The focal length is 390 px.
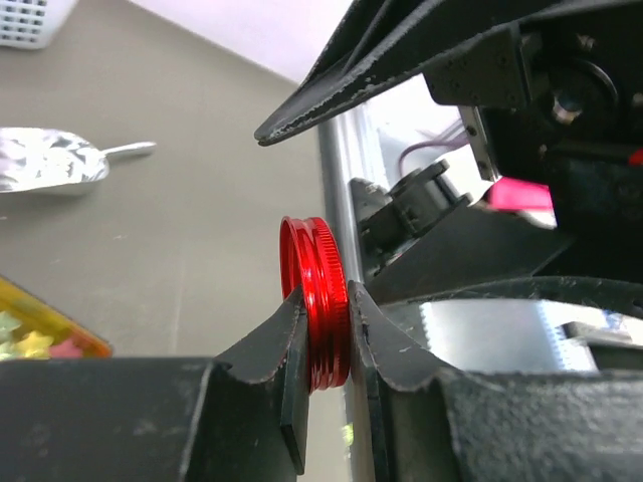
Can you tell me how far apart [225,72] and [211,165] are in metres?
0.174

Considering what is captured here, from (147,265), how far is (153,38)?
1.048 ft

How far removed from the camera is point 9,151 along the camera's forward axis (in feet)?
0.943

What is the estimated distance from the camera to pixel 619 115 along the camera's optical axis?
0.131 m

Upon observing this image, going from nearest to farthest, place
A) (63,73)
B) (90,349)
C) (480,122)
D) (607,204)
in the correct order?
(607,204)
(480,122)
(90,349)
(63,73)

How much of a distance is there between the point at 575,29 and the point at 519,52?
0.68 inches

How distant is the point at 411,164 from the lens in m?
0.747

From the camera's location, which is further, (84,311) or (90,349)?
(84,311)

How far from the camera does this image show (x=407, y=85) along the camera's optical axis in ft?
2.366

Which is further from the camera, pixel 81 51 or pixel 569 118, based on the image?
pixel 81 51

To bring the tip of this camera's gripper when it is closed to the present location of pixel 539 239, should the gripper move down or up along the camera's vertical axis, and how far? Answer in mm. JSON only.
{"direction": "up", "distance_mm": 20}

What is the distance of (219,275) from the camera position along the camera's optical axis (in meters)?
0.402

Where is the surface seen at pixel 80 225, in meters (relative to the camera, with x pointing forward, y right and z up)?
(0.343, -0.217, 0.014)

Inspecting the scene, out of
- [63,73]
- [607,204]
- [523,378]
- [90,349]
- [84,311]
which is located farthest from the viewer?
[63,73]

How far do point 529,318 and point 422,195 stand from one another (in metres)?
0.430

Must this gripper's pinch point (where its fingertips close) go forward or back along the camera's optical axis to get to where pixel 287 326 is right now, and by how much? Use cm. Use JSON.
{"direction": "back", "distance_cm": 5.1}

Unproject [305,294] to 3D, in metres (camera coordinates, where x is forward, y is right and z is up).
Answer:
(0.113, -0.006, -0.015)

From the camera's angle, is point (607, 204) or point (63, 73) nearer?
point (607, 204)

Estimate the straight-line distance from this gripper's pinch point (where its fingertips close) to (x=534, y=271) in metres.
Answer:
0.082

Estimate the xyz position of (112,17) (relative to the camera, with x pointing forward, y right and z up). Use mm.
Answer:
(474, -262, 274)

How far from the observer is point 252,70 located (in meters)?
0.588

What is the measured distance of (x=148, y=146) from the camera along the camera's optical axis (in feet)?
1.358

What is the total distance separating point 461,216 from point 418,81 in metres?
0.592

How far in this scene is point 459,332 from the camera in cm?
58.7

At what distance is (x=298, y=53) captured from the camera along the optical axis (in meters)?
0.637

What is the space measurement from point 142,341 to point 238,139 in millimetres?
283

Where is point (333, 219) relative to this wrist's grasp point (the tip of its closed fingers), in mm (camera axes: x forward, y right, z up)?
(397, 8, 50)
